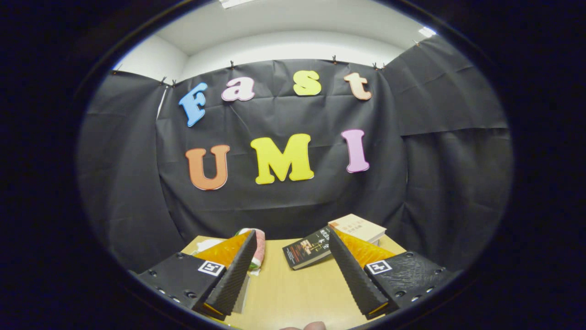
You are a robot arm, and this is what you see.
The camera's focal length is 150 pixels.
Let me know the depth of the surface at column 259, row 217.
It's roughly 84.5 centimeters from the lens.
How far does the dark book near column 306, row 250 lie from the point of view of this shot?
54.7 centimeters or so.
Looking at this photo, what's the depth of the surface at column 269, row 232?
85.0 centimeters, roughly.
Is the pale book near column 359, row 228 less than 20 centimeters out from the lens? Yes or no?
no
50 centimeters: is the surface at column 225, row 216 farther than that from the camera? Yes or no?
yes
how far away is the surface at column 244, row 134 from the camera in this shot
The camera is 83.4 centimeters from the surface at column 244, row 134.
